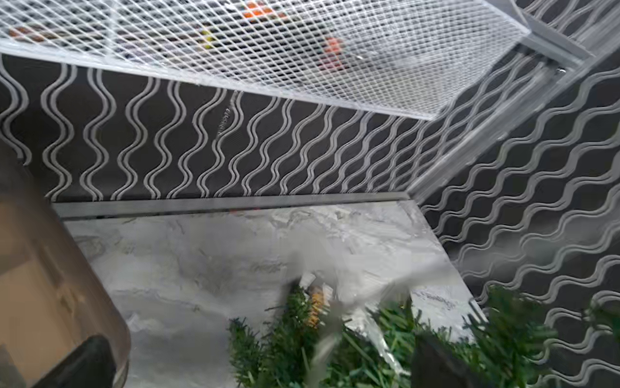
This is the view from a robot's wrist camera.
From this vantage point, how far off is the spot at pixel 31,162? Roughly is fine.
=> 34 cm
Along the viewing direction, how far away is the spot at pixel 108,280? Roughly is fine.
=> 37 cm
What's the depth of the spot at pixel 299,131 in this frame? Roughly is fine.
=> 52 cm
